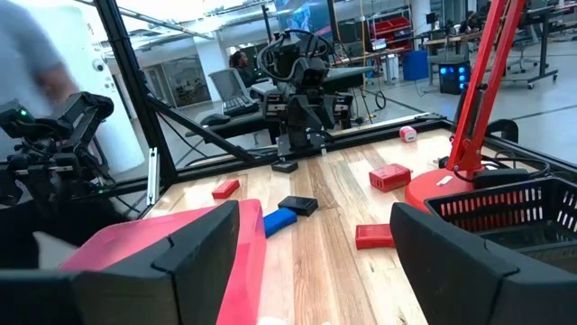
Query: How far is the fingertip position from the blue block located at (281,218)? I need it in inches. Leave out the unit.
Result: 14.4
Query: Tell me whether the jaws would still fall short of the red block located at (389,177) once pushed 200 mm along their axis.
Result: Yep.
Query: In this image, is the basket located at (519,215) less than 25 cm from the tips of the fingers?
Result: Nope.
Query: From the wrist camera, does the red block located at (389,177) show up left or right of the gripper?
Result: right
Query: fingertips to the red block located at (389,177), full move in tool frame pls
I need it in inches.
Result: right 6.3, then down 5.5, then forward 14.3
